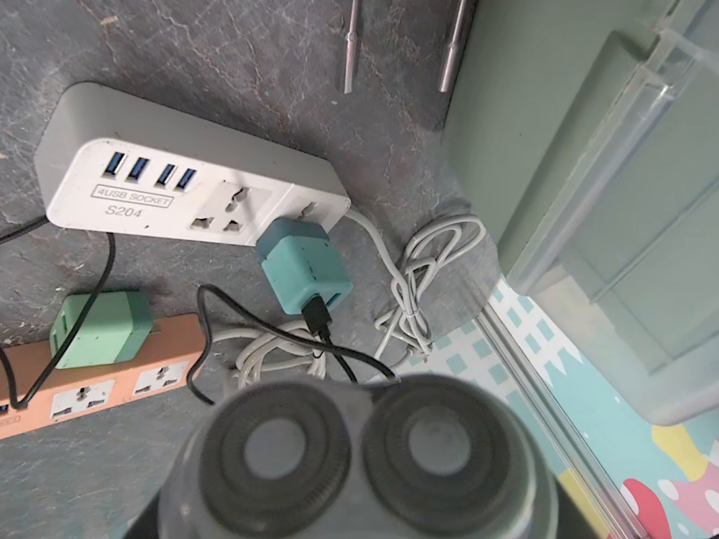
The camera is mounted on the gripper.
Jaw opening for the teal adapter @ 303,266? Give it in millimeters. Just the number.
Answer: 42
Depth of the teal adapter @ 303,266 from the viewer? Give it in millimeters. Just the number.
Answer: 249
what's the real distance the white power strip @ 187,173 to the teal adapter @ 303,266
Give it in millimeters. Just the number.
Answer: 76
